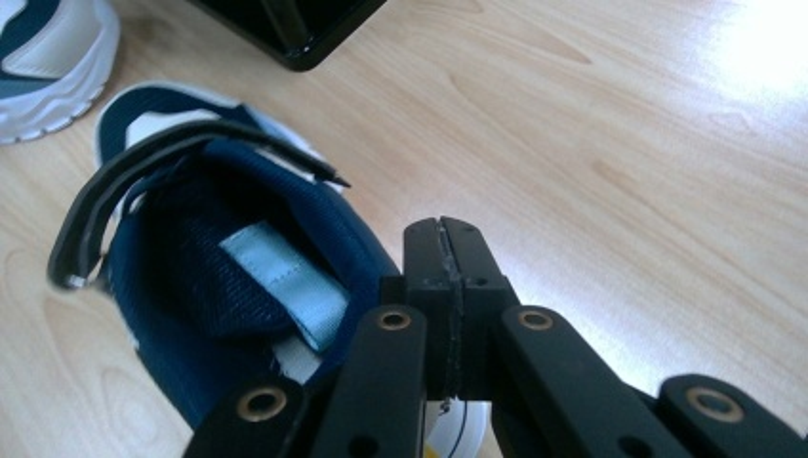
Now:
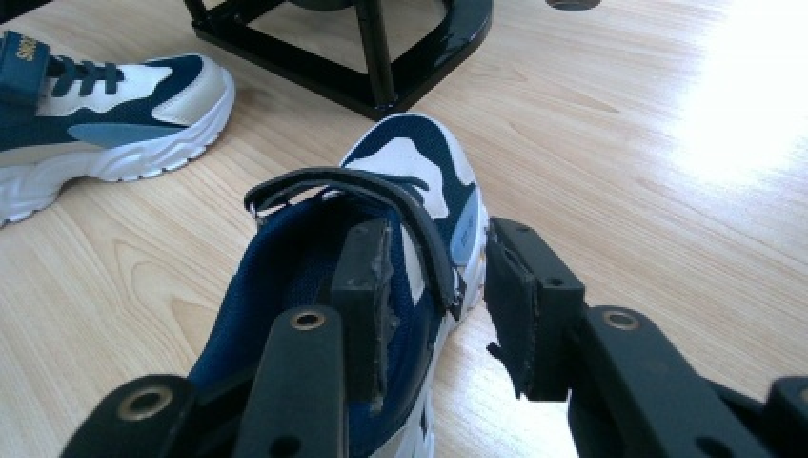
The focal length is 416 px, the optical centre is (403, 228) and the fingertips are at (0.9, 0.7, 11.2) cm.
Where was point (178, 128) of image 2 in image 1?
[44, 82]
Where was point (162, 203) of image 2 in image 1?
[42, 174]
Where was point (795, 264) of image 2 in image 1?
[763, 294]
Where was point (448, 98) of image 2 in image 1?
[382, 37]
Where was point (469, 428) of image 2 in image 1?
out of view
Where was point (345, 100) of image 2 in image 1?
[254, 39]
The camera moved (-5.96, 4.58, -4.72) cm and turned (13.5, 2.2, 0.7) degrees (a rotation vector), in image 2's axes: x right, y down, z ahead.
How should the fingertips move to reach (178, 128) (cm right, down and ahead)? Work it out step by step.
Same point in image 1: (44, 82)
Lens distortion: small
With the camera's turn undone = (44, 82) rotated by (-13.5, -2.2, -0.7) degrees = (34, 187)
Shift in x = 34 − 178 = -144 px
Pixels from centre = 34 − 403 = -369 px
Depth = (focal length × move right − pixels from centre × move ahead) ÷ shift = (416 × (-5.96) − (-369) × (-4.72)) ÷ (-144) = (-2479.36 − 1741.68) ÷ (-144) = -4221.04 ÷ (-144) = 29.3 cm
Right of the camera ≈ -16.0 cm
Down from the camera ≈ -7.1 cm
Offset = (right, down, depth) − fingertips = (-16.0, -7.1, 29.3) − (0.9, 0.7, 11.2) = (-16.9, -7.8, 18.1) cm
Between the fingers? no
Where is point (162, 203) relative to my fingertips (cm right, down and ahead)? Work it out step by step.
Same point in image 1: (42, 174)
Lens distortion: small
With the camera's turn undone = (42, 174) rotated by (-13.5, -2.2, -0.7) degrees = (14, 277)
Shift in x = 14 − 162 = -148 px
Pixels from centre = 14 − 403 = -389 px
Depth = (focal length × move right − pixels from centre × move ahead) ÷ shift = (416 × (-5.96) − (-389) × (-4.72)) ÷ (-148) = (-2479.36 − 1836.08) ÷ (-148) = -4315.44 ÷ (-148) = 29.2 cm
Right of the camera = (x − centre x) × depth ÷ focal length = (162 − 403) × 29.2 ÷ 416 = -16.9 cm
Down from the camera = (y − centre y) × depth ÷ focal length = (203 − 228) × 29.2 ÷ 416 = -1.8 cm
Offset = (right, down, depth) − fingertips = (-16.9, -1.8, 29.2) − (0.9, 0.7, 11.2) = (-17.8, -2.5, 18.0) cm
Between the fingers? no
